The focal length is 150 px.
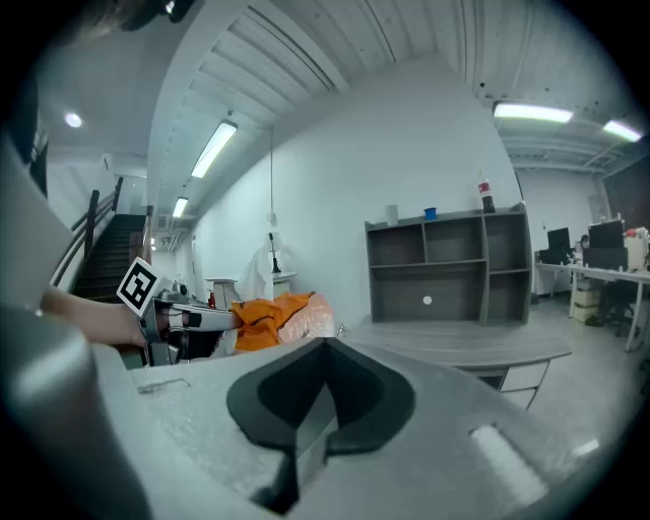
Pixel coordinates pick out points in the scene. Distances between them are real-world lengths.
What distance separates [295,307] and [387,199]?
38.23 inches

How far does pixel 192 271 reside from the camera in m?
3.71

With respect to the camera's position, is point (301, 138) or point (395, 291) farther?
point (301, 138)

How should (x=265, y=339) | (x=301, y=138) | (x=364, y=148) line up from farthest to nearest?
1. (x=301, y=138)
2. (x=364, y=148)
3. (x=265, y=339)

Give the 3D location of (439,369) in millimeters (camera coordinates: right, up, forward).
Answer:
(55, -52, 55)

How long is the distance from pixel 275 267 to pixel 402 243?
1.07 meters

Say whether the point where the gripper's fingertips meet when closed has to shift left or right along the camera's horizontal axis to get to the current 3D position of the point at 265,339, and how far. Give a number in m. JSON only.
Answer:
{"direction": "left", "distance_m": 0.063}

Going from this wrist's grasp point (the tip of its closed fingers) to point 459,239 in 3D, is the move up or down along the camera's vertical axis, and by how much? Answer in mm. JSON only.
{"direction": "up", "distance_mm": 173}

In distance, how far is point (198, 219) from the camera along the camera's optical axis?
3297mm

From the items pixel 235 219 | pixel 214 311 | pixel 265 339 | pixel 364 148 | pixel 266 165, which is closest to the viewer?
pixel 265 339

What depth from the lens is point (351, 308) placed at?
1078 millimetres

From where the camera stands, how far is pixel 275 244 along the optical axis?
51.08 inches

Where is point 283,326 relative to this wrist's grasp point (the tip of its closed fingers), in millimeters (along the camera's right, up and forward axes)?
(-41, -22, 57)

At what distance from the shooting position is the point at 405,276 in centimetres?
86.3

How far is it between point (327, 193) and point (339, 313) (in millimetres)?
947

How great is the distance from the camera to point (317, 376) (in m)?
0.09

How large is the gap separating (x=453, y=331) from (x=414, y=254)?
0.47 meters

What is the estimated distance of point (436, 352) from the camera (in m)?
0.47

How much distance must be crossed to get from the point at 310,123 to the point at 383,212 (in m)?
1.25

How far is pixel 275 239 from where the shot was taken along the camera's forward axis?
130.2 centimetres

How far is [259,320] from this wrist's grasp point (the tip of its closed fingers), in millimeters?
96

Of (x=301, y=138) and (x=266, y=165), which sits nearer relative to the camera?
(x=301, y=138)

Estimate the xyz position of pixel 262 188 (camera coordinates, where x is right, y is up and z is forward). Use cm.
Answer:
(-75.4, 85.9, 164.7)

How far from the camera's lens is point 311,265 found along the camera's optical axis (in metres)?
1.27

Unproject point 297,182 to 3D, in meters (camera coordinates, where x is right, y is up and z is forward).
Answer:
(-0.273, 0.741, 1.343)

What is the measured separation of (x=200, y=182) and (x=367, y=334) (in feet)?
12.41

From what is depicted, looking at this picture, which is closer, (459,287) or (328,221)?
(459,287)
